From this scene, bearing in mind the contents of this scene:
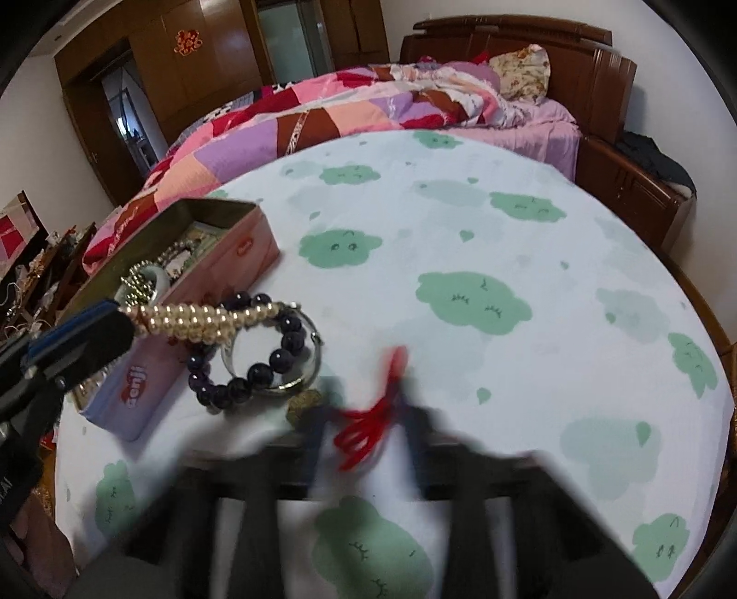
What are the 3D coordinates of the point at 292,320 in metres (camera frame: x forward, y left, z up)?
(0.163, 0.040, -0.004)

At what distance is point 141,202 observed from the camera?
2.060 ft

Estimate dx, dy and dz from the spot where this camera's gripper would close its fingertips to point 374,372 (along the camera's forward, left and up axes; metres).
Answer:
(0.014, -0.007, 0.006)

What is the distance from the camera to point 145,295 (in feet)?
0.655

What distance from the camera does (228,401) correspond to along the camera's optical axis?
13.4 cm

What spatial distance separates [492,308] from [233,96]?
326.7cm

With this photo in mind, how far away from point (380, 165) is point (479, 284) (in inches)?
7.56

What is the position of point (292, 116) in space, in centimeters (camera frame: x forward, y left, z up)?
(67.9, 20.2, 59.6)

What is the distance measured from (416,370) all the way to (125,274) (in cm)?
29.3

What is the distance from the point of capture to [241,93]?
206.4 centimetres

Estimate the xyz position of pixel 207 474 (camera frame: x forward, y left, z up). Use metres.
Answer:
(0.062, 0.043, -0.046)

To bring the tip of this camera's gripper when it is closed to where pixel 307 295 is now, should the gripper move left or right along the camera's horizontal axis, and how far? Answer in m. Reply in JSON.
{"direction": "left", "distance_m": 0.036}

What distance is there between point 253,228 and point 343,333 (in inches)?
4.08

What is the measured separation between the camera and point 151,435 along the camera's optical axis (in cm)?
13.5

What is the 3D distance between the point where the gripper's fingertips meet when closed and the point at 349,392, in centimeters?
1.2

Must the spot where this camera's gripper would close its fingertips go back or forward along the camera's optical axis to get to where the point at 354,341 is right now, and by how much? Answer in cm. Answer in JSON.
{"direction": "forward", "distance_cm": 2.8}

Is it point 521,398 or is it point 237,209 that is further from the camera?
point 237,209

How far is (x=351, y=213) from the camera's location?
0.764 ft

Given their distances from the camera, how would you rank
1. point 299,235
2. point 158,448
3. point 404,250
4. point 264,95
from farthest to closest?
point 264,95 → point 299,235 → point 404,250 → point 158,448

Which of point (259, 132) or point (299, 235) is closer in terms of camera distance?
point (299, 235)

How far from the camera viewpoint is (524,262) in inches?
6.56

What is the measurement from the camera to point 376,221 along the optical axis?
220 mm

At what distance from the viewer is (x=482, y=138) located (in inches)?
28.80

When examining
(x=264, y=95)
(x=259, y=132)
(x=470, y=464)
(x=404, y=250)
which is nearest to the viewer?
(x=470, y=464)

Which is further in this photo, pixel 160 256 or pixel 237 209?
pixel 160 256

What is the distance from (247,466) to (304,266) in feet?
0.519

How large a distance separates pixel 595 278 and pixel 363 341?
0.553 ft
